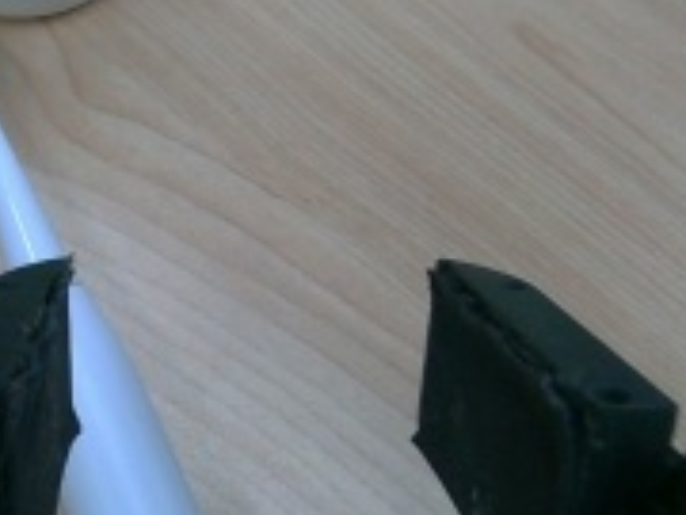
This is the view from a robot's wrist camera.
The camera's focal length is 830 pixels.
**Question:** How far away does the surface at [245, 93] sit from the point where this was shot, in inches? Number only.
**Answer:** 8.7

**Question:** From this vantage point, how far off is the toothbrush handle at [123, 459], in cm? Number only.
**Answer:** 16.0

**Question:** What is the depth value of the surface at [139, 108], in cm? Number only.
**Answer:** 21.2

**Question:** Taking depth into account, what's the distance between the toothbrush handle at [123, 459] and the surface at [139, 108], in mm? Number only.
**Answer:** 96

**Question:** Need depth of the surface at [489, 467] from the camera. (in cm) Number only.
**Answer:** 9.0

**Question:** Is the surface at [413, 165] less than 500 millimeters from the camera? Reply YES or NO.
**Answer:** YES.

